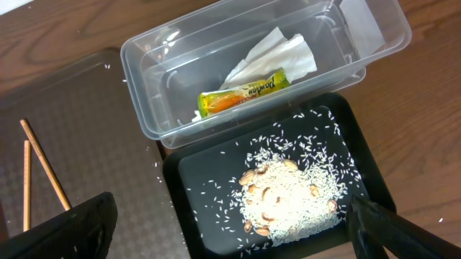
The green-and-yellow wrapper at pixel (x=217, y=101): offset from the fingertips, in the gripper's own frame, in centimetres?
1.8 centimeters to the left / 3.0 centimeters down / 24.4 centimeters forward.
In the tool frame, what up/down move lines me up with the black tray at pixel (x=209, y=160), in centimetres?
12.1 centimeters down.
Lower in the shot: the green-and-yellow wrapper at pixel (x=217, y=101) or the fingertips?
The fingertips.
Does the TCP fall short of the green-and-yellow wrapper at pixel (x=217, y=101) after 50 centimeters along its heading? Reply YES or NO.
NO.
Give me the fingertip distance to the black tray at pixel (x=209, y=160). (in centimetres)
26.2 centimeters.
